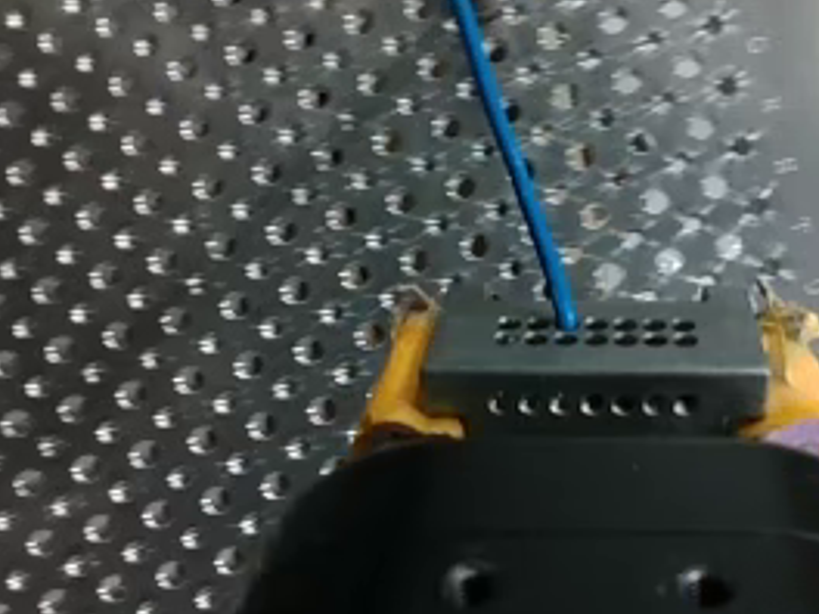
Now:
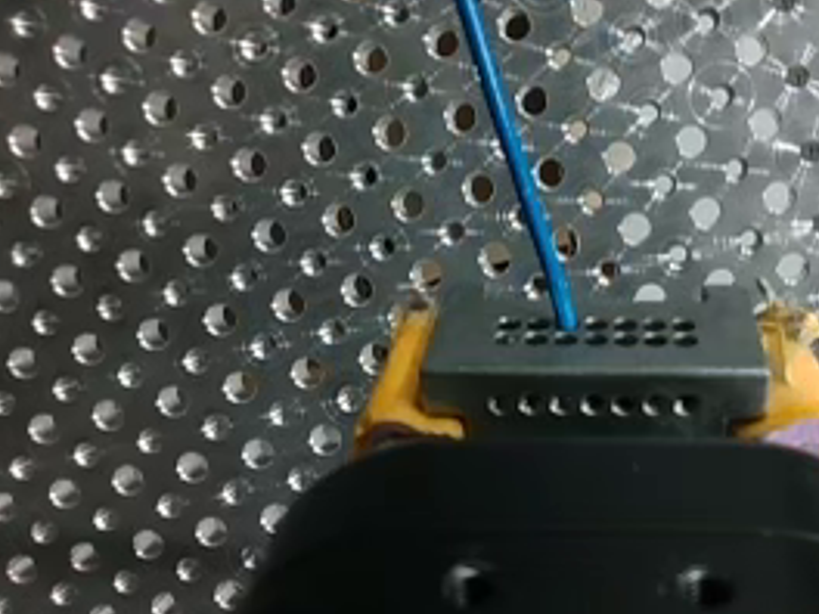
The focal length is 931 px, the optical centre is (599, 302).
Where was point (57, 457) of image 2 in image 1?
out of view
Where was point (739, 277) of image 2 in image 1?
hidden
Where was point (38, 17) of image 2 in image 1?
[165, 351]
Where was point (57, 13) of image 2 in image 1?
[181, 349]
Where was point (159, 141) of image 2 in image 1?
[262, 452]
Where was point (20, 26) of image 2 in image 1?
[148, 359]
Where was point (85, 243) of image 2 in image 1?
[191, 541]
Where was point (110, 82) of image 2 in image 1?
[222, 403]
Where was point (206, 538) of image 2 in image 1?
out of view
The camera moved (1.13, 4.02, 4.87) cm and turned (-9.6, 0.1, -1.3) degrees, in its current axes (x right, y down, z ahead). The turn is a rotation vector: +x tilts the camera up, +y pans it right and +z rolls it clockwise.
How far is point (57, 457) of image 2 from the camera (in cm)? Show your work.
In image 1: out of view, so can't triangulate
Depth: about 28.1 cm
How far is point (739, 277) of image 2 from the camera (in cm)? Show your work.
In image 1: hidden, so can't triangulate
Depth: about 27.2 cm
